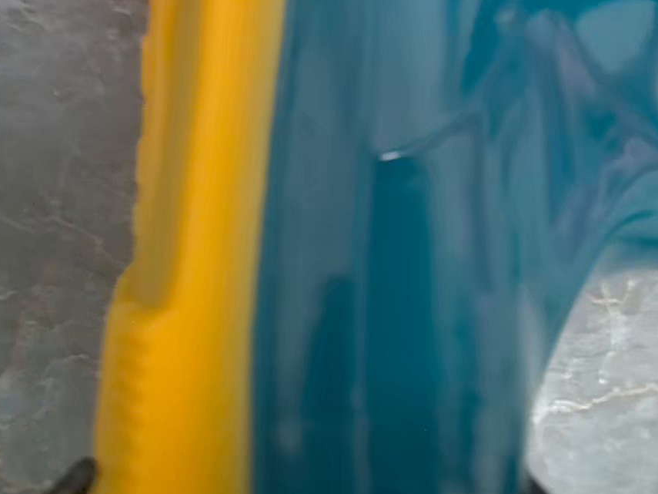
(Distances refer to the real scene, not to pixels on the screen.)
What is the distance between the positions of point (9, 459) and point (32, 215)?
0.053 meters

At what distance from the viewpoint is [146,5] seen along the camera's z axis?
0.113 m

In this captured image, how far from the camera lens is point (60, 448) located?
0.124m

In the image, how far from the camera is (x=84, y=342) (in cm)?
12.1

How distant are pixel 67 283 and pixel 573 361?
0.149 meters

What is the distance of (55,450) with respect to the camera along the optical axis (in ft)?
0.404

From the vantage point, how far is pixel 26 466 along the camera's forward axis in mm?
122

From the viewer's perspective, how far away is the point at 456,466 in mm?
89

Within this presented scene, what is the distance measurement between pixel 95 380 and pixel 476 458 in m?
0.085

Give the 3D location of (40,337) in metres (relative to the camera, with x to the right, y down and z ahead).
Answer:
(-0.067, 0.019, 0.118)

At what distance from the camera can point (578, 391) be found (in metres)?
0.174

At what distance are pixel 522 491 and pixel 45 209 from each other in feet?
0.352

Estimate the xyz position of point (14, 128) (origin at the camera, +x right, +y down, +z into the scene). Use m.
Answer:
(-0.070, -0.025, 0.109)

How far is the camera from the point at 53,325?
0.389ft

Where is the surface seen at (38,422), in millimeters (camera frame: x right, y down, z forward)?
(-68, 38, 121)

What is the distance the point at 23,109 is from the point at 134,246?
3.8 cm

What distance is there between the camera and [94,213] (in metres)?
0.117
